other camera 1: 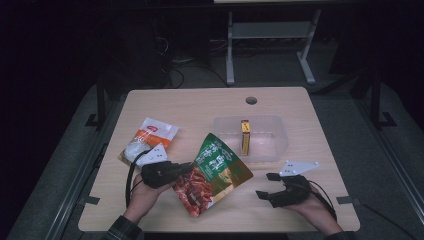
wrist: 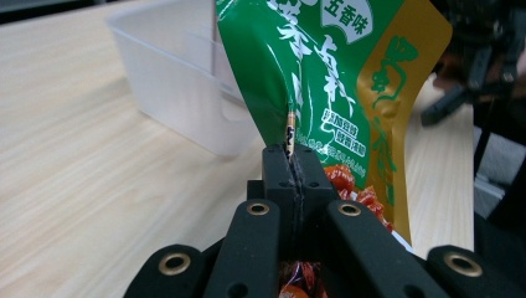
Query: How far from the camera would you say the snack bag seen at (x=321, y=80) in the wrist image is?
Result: approx. 14.9 centimeters
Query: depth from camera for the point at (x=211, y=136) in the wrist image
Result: approx. 23.4 centimeters
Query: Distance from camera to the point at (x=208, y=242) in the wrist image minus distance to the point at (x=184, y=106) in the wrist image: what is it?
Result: approx. -3.1 centimeters
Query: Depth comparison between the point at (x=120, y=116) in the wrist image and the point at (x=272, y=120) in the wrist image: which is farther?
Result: the point at (x=120, y=116) in the wrist image
